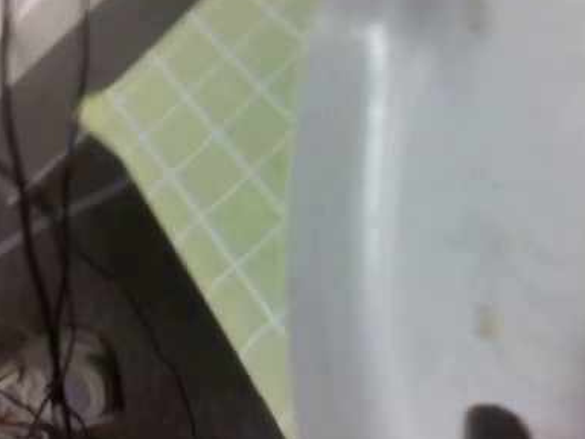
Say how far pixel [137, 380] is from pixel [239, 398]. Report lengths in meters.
0.216 meters
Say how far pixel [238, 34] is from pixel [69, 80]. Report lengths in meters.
0.184 meters
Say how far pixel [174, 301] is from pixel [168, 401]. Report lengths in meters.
0.171 meters
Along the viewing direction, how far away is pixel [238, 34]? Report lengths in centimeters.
59.8 centimeters
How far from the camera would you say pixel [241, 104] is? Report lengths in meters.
0.566 meters
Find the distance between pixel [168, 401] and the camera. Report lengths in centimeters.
145.4 centimeters
